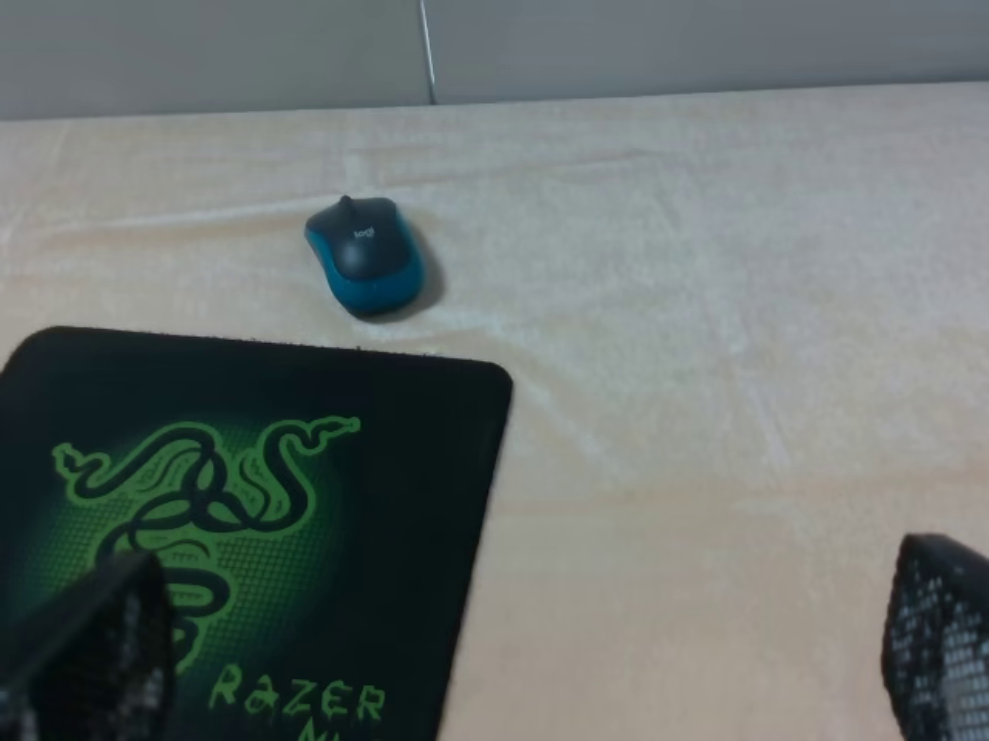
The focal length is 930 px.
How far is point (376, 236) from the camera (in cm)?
51.2
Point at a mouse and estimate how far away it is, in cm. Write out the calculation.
Pixel: (362, 240)
Edges: (326, 274), (412, 231)
Apparent size = sqrt((412 - 326)^2 + (274 - 231)^2) = 96 px
Real size ≈ 5.5 cm
Distance = focal length * real size / apparent size = 930 * 5.5 / 96 = 53.3 cm
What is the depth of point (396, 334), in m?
0.514
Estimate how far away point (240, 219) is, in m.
0.589
